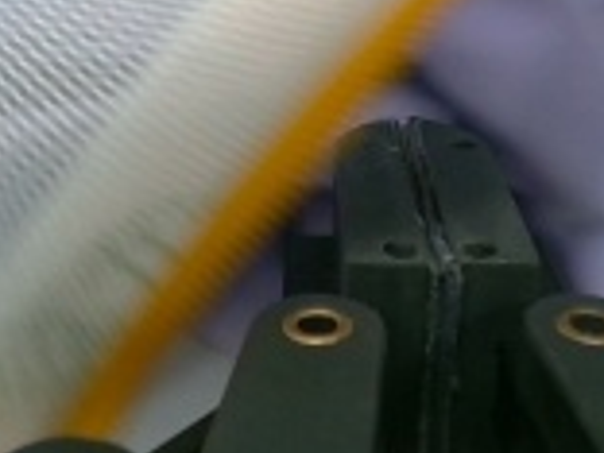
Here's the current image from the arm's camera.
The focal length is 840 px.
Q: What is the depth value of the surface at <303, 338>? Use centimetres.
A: The depth is 7.2 cm.
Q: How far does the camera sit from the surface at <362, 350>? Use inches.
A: Approximately 2.8 in.
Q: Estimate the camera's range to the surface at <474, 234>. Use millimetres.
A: It's 86 mm away.
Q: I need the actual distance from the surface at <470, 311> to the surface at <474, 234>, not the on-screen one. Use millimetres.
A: approx 9 mm
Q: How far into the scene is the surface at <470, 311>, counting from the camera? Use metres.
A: Estimated at 0.081 m.
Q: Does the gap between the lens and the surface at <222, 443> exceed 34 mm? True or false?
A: true
